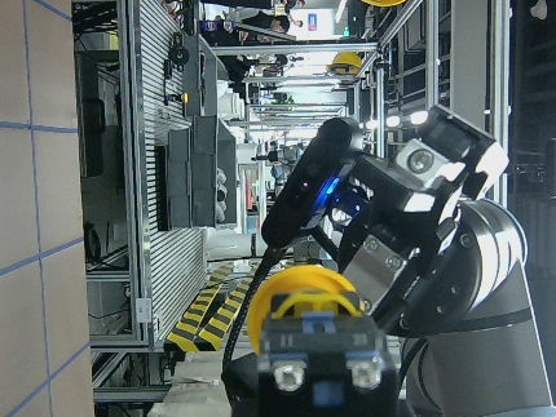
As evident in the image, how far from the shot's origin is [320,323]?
5.70 inches

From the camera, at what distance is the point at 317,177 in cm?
32.8

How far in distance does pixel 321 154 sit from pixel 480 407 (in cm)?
20.7

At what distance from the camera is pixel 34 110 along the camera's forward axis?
1.101 metres

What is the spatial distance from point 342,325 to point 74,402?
1266 mm

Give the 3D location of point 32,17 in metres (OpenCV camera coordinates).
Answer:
(-0.450, -0.351, 1.104)

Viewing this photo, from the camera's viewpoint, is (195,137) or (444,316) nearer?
(444,316)

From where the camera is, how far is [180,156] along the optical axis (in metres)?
2.143

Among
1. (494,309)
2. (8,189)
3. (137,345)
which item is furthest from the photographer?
(137,345)

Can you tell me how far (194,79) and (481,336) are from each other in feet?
7.526

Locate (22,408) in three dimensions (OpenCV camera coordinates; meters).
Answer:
(-0.440, 0.346, 1.022)

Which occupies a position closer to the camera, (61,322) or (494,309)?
(494,309)

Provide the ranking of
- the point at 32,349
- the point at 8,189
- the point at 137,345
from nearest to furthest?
the point at 8,189 < the point at 32,349 < the point at 137,345

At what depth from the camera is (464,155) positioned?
222 millimetres

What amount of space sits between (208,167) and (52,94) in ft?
3.245

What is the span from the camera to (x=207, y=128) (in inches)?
85.79

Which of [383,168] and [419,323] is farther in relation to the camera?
[419,323]

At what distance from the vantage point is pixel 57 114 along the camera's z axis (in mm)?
1205

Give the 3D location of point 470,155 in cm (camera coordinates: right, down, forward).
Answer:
(7.1, -2.0, 22.3)

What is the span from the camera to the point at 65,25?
1263 mm

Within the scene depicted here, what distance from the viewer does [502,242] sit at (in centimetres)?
36.0

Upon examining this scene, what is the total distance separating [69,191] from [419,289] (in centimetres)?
109.6

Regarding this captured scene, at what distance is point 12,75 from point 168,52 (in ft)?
4.451
